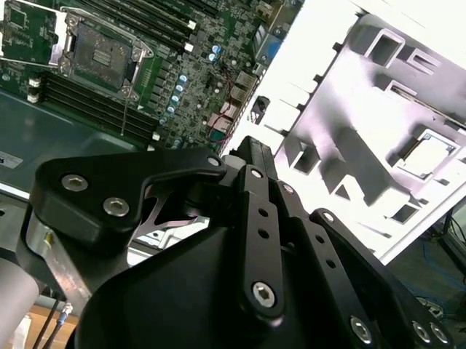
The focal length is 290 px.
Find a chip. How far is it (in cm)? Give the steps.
Position in the image: (100, 58)
Edge pixels: (75, 47), (126, 70)
Apparent size = sqrt((126 - 75)^2 + (70 - 47)^2) = 56 px
Real size: about 5.8 cm
Distance = focal length * real size / apparent size = 290 * 5.8 / 56 = 30.0 cm
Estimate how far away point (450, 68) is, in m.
0.328
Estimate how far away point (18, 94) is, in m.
0.347
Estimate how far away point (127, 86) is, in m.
0.335
